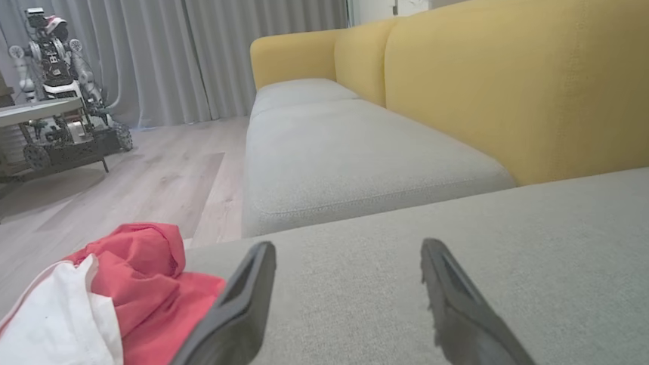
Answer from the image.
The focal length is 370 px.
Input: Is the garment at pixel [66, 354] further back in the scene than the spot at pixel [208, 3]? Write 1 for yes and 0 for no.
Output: 0
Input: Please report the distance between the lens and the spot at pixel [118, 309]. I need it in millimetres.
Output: 271 mm
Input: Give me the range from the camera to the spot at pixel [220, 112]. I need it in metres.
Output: 3.843 m
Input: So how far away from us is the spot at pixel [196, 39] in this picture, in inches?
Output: 142.3 in
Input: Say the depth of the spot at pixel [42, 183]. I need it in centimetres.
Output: 231.1 cm
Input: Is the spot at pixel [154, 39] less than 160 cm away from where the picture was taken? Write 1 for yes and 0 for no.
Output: 0
